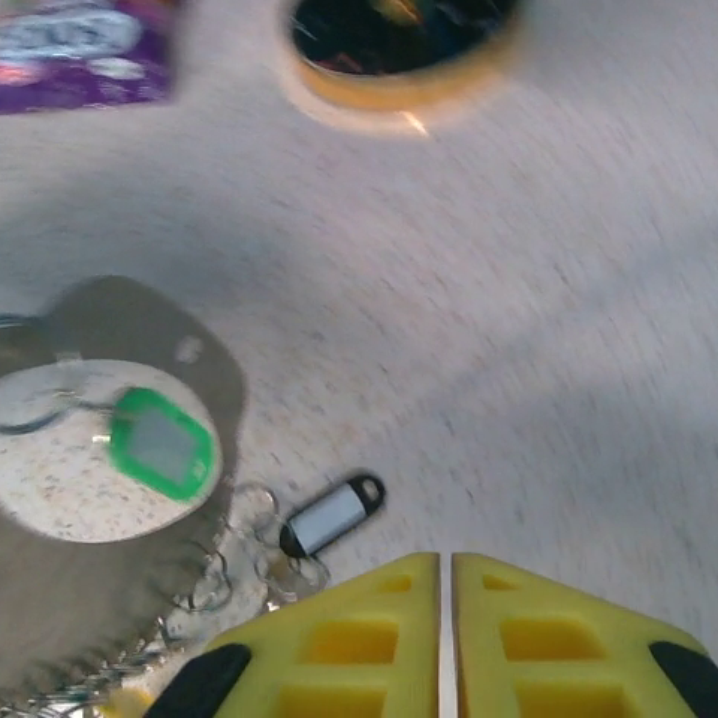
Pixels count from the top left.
[request] Cutting the print down the middle and keeping only the right piece, would you still have most of the packet at (44, 53)?
[reply] No
[request] If the gripper's shell got scuffed by the packet at (44, 53), which side, right or left in the camera's view, would the scuff least likely be on?
[reply] Right
